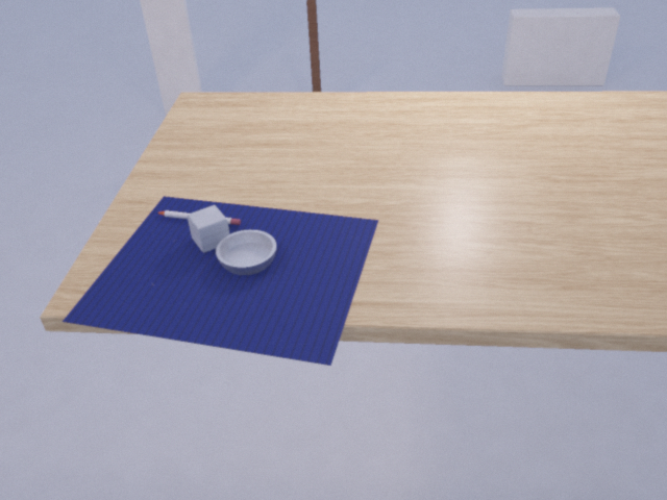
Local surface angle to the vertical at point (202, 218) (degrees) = 90 deg
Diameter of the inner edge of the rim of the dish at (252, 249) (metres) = 0.072 m
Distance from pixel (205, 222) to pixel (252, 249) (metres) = 0.074 m
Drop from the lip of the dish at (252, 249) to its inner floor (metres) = 0.016 m
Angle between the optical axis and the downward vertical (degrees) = 52 deg
